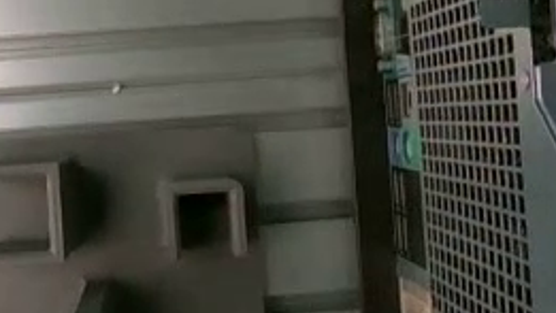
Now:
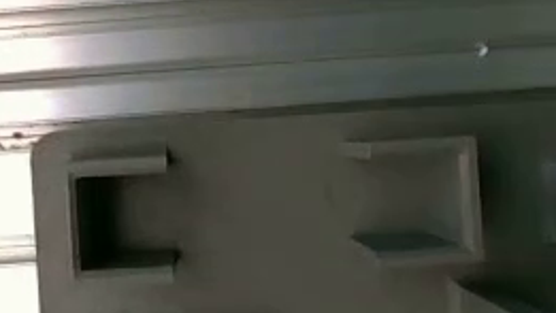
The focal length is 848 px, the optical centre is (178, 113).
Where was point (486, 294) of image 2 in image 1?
[94, 291]
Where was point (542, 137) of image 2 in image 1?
[159, 161]
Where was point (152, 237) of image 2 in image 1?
out of view
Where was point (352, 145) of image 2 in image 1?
out of view
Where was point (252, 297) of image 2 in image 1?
out of view
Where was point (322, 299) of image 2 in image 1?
out of view
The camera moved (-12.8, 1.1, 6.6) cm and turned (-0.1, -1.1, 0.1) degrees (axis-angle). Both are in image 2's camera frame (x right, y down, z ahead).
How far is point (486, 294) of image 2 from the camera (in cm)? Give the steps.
Same point in image 1: (94, 291)
Lens distortion: small
Corrected for the turn = (94, 291) rotated by (0.1, 1.1, -0.1) degrees = (111, 289)
Disparity in x = 111 - 486 = -375 px
Pixels from centre = 111 - 178 = -67 px
Depth = (focal length * move right - pixels from centre * move ahead) / disparity = (848 * (-12.8) - (-67) * 6.6) / (-375) = (-10854.4 - (-442.2)) / (-375) = -10412.2 / (-375) = 27.8 cm
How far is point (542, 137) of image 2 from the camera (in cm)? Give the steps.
Same point in image 1: (159, 161)
Lens distortion: small
Corrected for the turn = (159, 161) rotated by (0.1, 1.1, -0.1) degrees = (175, 160)
Disparity in x = 175 - 542 = -367 px
Pixels from centre = 175 - 178 = -3 px
Depth = (focal length * move right - pixels from centre * move ahead) / disparity = (848 * (-12.8) - (-3) * 6.6) / (-367) = (-10854.4 - (-19.8)) / (-367) = -10834.6 / (-367) = 29.5 cm
